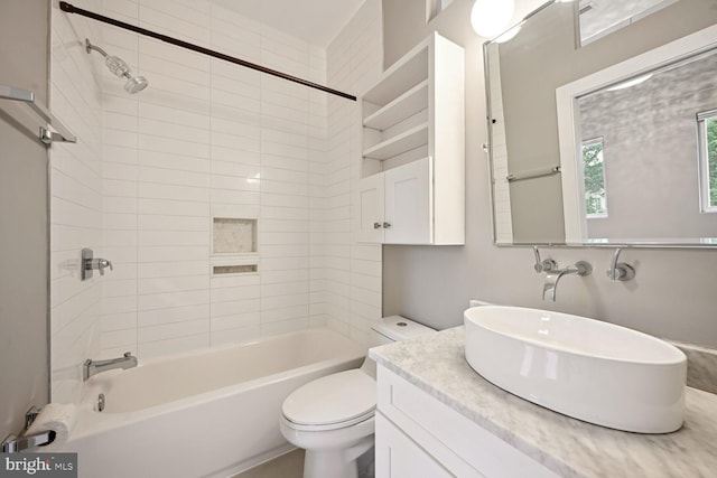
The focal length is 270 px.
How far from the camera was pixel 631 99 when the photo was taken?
0.82 meters

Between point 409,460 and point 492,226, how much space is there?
3.04 ft

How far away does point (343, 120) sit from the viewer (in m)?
2.28

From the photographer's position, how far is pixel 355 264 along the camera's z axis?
6.90 feet

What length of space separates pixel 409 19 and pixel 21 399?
2374 mm

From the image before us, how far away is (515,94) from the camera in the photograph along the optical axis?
114 centimetres

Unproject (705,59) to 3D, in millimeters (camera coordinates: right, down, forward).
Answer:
(886, -458, 699)

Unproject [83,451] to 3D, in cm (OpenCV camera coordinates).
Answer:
(-112, 87, 112)

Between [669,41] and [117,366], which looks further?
[117,366]

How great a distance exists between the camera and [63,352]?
114 cm

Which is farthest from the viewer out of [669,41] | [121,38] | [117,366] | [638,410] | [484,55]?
[121,38]

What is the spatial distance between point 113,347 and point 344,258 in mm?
1620

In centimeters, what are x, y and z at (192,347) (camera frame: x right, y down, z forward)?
(-120, 78, 197)

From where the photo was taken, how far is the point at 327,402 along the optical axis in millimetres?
1302

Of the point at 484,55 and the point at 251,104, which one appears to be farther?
the point at 251,104

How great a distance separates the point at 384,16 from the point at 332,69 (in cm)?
74

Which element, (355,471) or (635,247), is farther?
(355,471)

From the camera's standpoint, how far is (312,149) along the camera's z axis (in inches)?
97.4

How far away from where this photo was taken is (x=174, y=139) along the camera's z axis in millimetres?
1922

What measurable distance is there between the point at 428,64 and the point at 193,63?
173cm

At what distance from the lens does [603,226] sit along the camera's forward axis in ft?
2.87

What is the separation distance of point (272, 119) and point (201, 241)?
114cm

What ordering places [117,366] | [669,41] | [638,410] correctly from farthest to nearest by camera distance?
[117,366] > [669,41] > [638,410]
